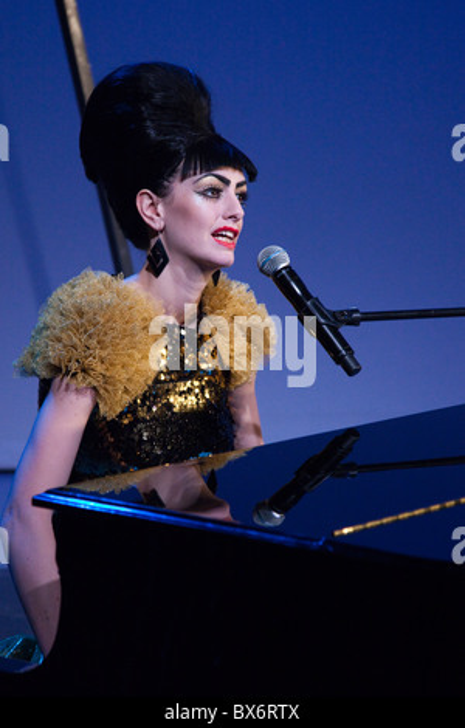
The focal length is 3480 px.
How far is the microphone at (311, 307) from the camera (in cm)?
418.3
